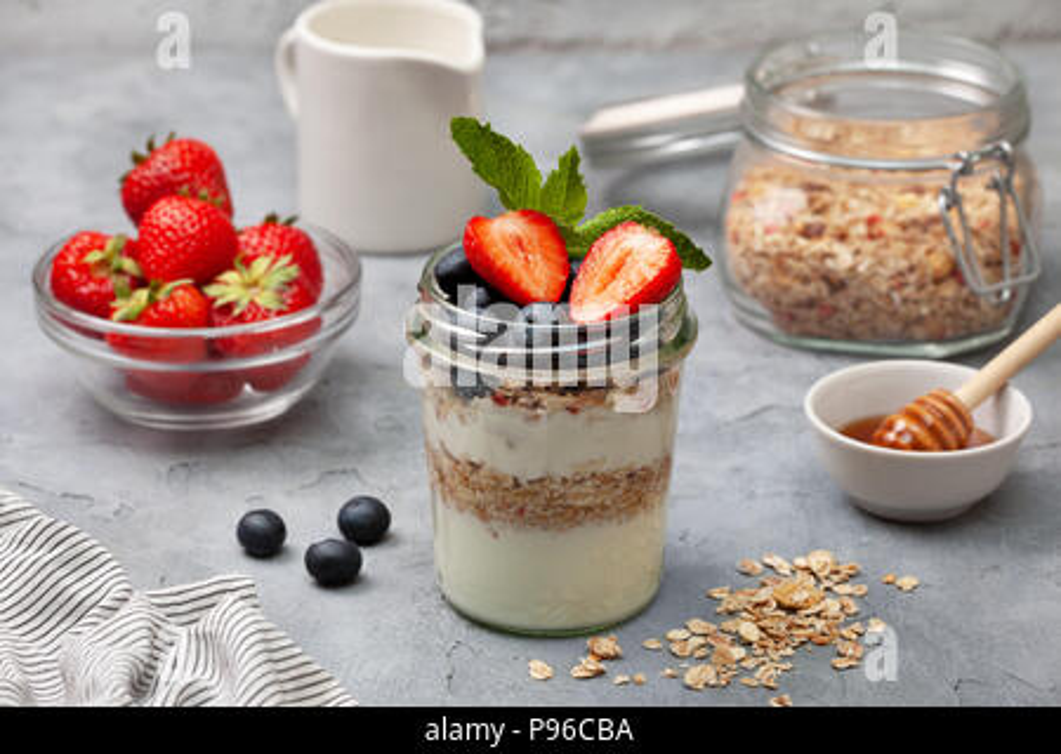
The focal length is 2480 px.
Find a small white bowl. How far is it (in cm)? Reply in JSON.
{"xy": [904, 467], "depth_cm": 82.2}
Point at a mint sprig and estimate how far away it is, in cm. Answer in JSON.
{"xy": [555, 192], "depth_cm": 76.8}
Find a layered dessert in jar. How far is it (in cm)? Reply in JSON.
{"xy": [550, 408], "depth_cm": 74.2}
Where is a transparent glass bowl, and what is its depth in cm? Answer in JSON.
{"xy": [215, 373], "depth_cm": 88.4}
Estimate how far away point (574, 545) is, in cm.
76.9
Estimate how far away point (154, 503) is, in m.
0.857
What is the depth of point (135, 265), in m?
0.887
